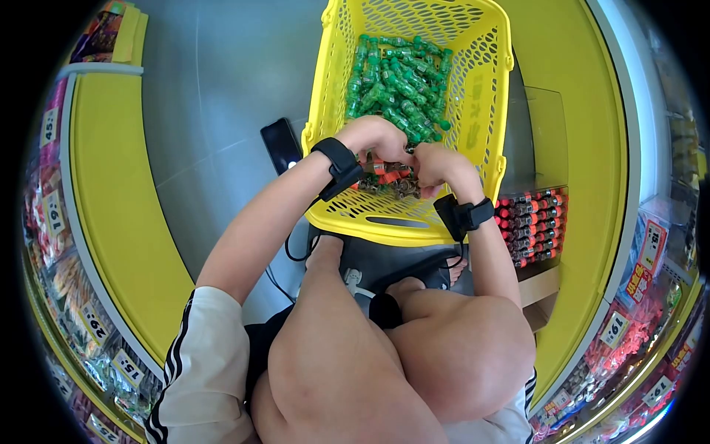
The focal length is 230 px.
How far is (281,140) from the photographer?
487mm

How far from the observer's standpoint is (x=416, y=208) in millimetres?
439

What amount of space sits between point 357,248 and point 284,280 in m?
0.25

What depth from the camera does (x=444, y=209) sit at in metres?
0.33

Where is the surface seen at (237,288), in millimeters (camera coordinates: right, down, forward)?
(-139, 62, 210)

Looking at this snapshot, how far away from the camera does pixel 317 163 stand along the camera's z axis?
233mm

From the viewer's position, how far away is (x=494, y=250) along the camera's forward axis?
10.57 inches

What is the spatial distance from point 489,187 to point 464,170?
0.10 metres

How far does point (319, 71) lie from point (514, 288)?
41.6 centimetres

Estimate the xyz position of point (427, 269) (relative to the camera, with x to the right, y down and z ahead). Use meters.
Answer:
(0.166, 0.108, 0.615)

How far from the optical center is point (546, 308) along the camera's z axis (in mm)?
549

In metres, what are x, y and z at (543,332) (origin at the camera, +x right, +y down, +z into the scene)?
(0.619, 0.357, 0.560)

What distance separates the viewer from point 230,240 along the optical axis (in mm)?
198

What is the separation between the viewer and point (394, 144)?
287mm

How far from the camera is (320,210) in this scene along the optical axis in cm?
35.9
